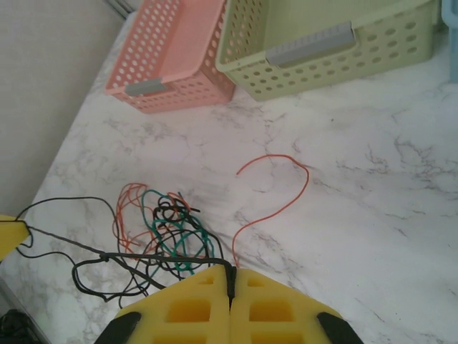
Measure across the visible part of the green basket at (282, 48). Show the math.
Actual size: about 21.1 cm
Edge pixels: (218, 50), (431, 50)
Size in pixels = 431 - 218 = 213 px
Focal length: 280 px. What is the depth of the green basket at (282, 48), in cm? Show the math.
Depth = focal length * actual size / size in pixels = 280 * 21.1 / 213 = 27.7 cm
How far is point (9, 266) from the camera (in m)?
0.583
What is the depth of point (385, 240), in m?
0.237
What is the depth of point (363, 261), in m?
0.240
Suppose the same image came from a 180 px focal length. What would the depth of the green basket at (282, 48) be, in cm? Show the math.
Depth = focal length * actual size / size in pixels = 180 * 21.1 / 213 = 17.8 cm
